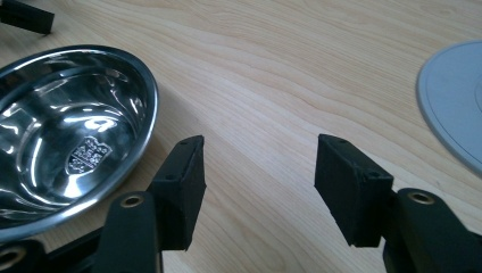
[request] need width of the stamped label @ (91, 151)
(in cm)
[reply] 2.7
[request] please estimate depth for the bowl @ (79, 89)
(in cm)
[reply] 19.1
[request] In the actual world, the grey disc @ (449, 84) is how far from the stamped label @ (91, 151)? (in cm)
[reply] 28.8
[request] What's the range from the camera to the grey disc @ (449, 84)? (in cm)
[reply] 20.1
